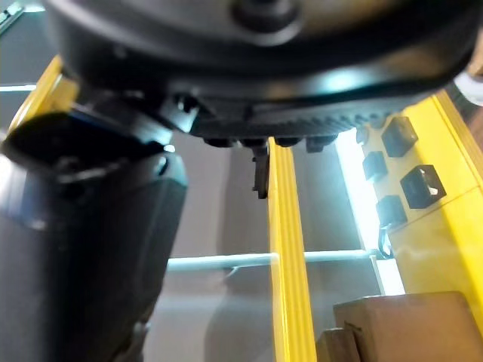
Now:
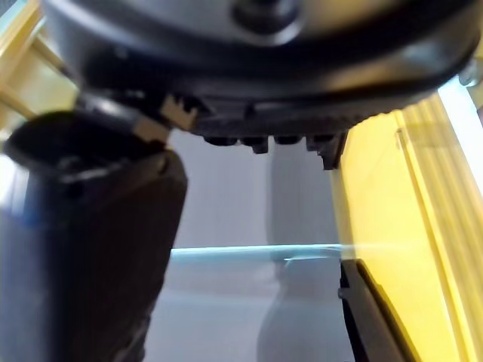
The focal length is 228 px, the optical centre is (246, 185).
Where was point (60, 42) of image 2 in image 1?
on the gripper
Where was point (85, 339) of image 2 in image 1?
on the gripper
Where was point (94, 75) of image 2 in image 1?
on the gripper
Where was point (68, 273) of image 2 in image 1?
on the gripper
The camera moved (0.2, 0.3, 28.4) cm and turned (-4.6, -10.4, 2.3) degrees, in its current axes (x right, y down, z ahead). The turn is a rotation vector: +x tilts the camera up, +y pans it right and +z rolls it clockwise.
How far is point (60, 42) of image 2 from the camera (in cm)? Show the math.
Match in image 1: it moves with the camera, so can't triangulate
Depth ≈ 4.9 cm
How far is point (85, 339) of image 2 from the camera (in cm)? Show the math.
Match in image 1: it moves with the camera, so can't triangulate
Depth ≈ 5.4 cm
